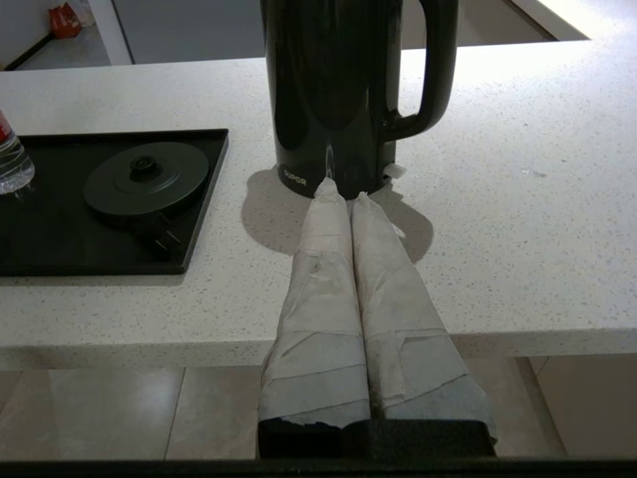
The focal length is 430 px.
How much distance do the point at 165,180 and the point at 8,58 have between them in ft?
12.42

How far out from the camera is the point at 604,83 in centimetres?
60.9

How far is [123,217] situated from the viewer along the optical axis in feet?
1.37

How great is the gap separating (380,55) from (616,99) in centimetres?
42.0

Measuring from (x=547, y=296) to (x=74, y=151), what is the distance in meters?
0.54

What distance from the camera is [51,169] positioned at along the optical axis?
49.5 cm

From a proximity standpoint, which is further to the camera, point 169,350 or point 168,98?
point 168,98

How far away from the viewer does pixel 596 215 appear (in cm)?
41.8

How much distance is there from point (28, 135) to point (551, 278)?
63.0cm

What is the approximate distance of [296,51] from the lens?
34.6 centimetres

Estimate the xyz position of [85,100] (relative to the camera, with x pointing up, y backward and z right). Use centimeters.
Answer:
(20.0, -61.0, -33.7)

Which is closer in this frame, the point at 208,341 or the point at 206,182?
the point at 208,341

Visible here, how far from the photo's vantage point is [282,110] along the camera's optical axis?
0.40 metres

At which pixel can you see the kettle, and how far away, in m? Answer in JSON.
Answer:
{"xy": [342, 93], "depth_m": 0.363}

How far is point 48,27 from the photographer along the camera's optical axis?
385.8 centimetres

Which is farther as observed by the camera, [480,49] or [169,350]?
[480,49]

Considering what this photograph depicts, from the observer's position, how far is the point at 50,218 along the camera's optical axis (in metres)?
0.43

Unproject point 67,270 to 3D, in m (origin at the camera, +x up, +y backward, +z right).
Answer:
(-0.028, -0.377, -0.226)
